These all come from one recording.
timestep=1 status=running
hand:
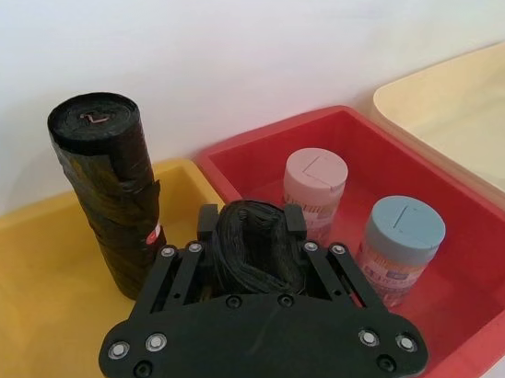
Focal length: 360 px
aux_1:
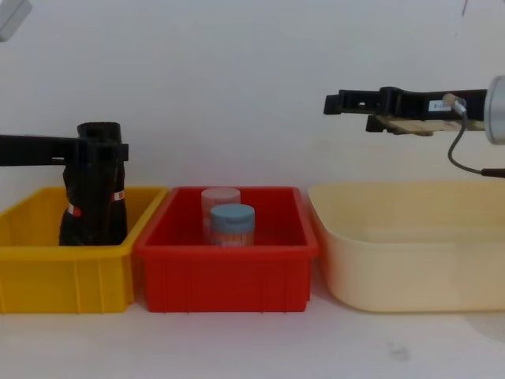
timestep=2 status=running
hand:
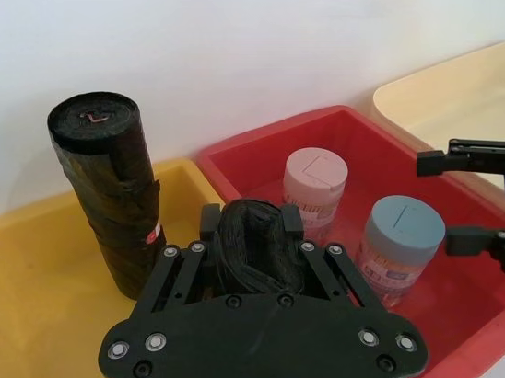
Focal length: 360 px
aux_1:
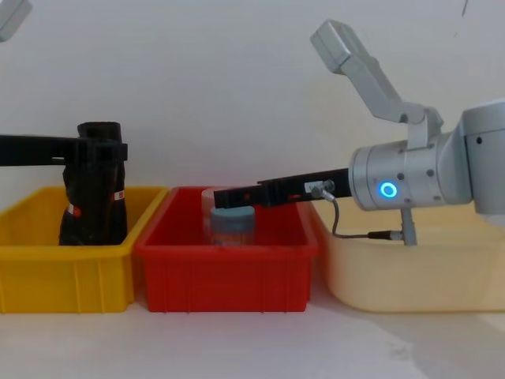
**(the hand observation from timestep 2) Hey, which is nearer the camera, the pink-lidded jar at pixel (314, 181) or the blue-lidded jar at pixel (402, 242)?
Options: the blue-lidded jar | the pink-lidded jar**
the blue-lidded jar

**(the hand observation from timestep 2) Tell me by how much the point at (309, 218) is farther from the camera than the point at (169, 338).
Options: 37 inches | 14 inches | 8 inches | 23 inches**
8 inches

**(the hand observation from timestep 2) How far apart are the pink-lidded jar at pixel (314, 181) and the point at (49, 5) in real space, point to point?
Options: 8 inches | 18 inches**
8 inches

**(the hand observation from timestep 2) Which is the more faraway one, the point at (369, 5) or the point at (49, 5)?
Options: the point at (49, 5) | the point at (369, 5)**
the point at (369, 5)

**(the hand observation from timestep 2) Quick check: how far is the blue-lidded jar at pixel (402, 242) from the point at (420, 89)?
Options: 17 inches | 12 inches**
12 inches

